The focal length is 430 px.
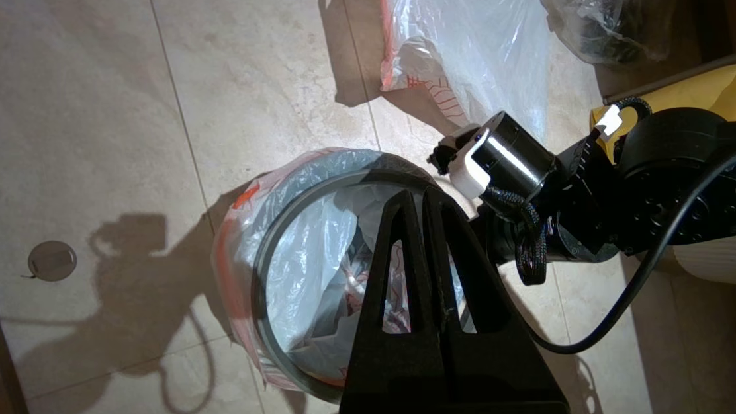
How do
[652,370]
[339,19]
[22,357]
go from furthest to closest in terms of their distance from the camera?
[652,370], [339,19], [22,357]

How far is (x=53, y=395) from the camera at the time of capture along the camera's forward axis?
0.631 m

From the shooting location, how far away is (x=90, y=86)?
67.3cm

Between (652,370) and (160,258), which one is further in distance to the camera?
(652,370)

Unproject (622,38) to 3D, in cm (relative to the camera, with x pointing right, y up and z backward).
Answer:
(47.4, 31.5, -80.0)

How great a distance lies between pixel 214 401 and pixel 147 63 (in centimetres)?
54.8

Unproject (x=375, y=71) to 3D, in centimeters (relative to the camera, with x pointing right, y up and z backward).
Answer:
(1.3, 24.3, -78.7)

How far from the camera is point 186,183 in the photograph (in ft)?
2.283

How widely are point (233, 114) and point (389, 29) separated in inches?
13.12

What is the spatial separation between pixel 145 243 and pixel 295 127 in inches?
11.85

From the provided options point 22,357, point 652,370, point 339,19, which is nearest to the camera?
point 22,357

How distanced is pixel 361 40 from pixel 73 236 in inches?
22.25

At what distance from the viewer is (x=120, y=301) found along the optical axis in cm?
66.0

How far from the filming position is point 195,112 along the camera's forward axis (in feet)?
2.322

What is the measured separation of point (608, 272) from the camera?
0.912 meters

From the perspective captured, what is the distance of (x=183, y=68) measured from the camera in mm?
707

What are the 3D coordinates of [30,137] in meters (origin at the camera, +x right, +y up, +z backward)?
(-0.496, 0.101, -0.648)

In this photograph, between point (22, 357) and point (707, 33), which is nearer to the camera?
point (22, 357)

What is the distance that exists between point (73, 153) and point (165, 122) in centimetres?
13.9

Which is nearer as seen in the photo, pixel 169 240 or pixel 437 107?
pixel 169 240

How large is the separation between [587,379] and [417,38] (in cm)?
79.0

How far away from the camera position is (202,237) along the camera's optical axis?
0.696 metres

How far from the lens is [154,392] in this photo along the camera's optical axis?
66.4 cm
